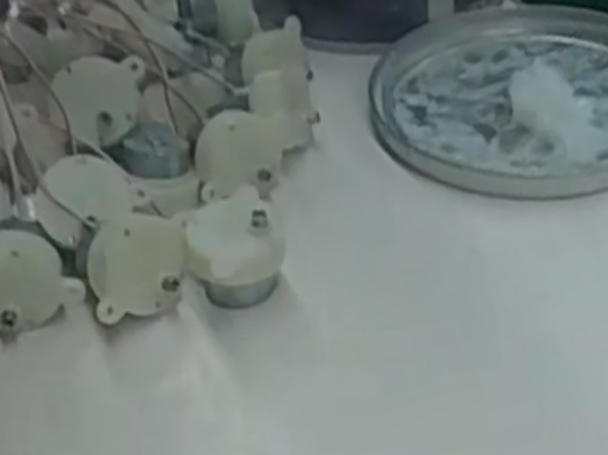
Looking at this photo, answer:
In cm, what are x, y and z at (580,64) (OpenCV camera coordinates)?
(12.2, -7.2, 44.8)

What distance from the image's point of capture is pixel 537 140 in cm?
39.7

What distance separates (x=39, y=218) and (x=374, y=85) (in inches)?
6.22

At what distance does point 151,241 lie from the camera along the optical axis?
0.34m

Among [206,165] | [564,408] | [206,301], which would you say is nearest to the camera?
[564,408]

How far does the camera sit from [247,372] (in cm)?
33.0

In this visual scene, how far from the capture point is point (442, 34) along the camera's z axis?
1.499ft

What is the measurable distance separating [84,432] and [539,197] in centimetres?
18.1

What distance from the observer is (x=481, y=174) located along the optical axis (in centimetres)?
38.6

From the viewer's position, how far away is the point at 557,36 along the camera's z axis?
18.04 inches

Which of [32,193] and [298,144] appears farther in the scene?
[298,144]

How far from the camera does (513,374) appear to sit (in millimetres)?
319

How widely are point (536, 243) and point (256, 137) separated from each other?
10.8cm

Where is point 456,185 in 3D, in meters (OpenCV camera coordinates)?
(0.057, -0.016, 0.382)

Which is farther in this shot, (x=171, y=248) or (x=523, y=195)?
(x=523, y=195)

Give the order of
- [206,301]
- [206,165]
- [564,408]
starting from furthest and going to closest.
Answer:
[206,165]
[206,301]
[564,408]

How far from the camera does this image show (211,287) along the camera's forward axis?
337 millimetres

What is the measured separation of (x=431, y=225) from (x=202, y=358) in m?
0.09

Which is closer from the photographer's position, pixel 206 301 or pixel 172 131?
pixel 206 301

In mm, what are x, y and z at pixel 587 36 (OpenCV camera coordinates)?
(127, -86, 457)

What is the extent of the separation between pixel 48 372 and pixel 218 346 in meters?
0.06

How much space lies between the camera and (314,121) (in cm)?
40.4

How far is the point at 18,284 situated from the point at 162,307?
45mm
